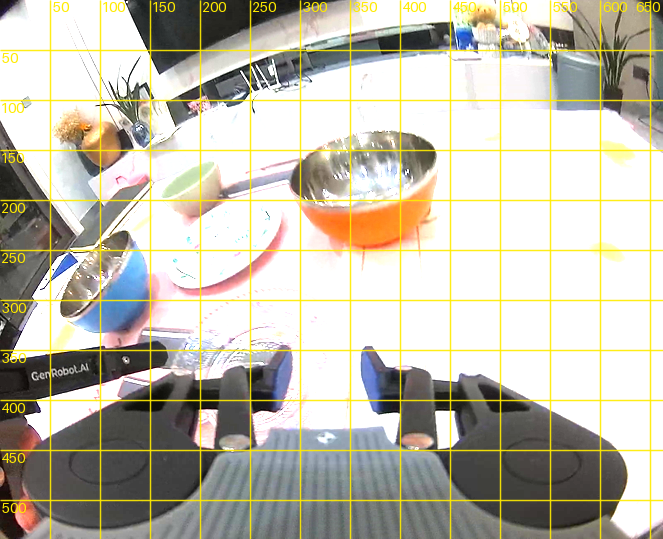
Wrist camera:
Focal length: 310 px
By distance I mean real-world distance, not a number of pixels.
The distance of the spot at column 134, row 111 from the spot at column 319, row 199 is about 206 cm.
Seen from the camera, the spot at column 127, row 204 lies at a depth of 54 cm.
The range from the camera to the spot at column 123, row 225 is 52 cm.
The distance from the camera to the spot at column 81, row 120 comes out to 162 cm.
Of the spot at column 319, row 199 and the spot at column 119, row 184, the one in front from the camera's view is the spot at column 319, row 199.
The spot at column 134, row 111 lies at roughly 153 cm from the camera.
